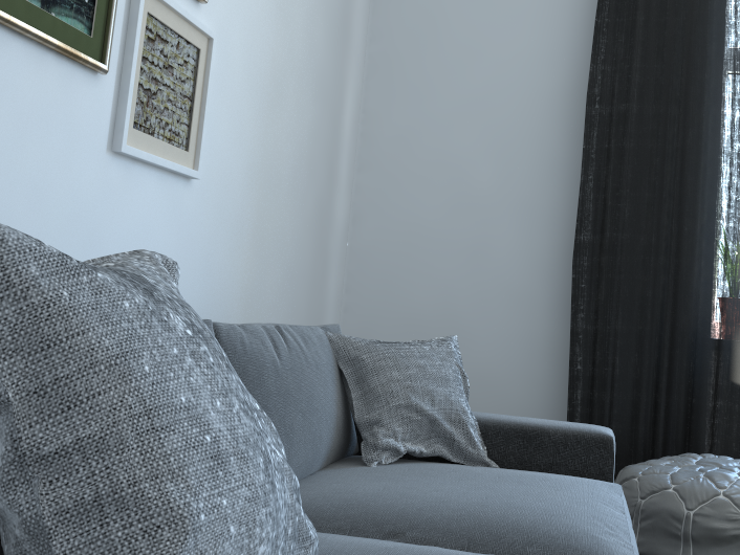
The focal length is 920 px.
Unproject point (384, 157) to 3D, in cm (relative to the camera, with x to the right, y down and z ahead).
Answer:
(6, -53, 408)

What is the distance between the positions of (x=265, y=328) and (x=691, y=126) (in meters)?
2.29

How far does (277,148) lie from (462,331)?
1297 mm

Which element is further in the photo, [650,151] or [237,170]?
[650,151]

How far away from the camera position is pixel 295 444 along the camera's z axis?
2.07 metres

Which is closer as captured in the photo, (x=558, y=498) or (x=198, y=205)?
(x=558, y=498)

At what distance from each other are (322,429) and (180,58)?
3.28 ft

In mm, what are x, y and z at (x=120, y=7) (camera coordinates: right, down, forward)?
(-556, -600, 2029)

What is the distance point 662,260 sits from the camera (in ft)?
12.0

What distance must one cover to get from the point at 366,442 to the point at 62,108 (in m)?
1.12

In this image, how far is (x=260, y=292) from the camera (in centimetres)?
307

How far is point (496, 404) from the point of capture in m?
3.91

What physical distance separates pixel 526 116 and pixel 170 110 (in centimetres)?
203

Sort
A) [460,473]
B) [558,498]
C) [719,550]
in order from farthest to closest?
[719,550], [460,473], [558,498]

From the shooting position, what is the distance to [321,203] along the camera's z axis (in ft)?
12.0

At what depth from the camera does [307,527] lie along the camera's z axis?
1.22 m

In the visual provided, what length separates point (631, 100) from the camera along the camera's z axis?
3.68 m

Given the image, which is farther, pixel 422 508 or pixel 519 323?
pixel 519 323

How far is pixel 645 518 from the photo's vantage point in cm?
289

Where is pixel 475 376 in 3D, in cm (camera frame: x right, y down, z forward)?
(45, 42, 394)

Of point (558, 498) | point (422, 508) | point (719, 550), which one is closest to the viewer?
point (422, 508)

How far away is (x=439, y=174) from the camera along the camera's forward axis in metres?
4.02

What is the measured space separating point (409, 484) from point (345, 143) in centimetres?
208
